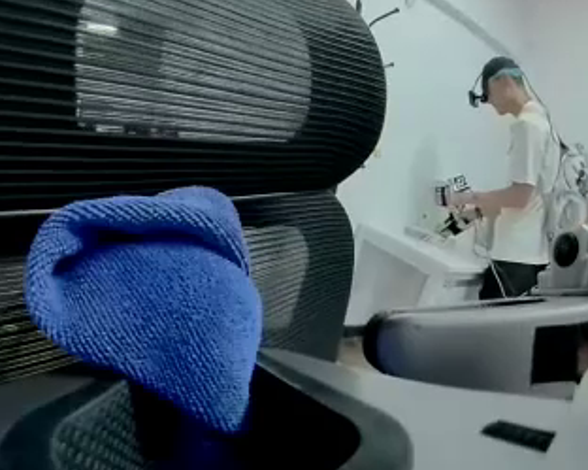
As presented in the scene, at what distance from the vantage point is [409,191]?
5.607 feet

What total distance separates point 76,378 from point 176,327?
3.1 cm

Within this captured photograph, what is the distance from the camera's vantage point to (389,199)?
5.430 feet

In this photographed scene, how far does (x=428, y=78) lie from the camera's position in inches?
60.77

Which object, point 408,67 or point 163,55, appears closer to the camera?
point 163,55

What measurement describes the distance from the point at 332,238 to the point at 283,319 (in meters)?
0.087

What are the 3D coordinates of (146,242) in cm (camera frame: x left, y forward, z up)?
(4.0, 7.1, -0.3)

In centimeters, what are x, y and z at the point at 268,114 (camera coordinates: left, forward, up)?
(1.1, 13.8, 6.1)

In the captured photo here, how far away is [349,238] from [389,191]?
1454 millimetres

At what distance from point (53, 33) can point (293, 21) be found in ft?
0.391

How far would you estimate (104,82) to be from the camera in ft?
0.258

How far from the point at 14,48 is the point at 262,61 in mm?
110

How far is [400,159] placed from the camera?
1607mm

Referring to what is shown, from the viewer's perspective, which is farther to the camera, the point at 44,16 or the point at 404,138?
the point at 404,138

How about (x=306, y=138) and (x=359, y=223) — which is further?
(x=359, y=223)

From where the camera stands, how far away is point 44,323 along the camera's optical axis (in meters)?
0.050

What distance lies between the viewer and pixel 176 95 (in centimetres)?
10.2

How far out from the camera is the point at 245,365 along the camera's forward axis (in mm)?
76

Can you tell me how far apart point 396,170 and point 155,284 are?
171.0 centimetres

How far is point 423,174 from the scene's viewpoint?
171.8 cm

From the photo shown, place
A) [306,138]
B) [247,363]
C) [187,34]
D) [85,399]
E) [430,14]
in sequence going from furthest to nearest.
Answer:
[430,14] > [306,138] > [187,34] > [247,363] > [85,399]

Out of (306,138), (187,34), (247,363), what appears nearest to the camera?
(247,363)

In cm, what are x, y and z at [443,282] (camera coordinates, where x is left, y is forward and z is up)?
(-60.7, 116.5, -18.9)
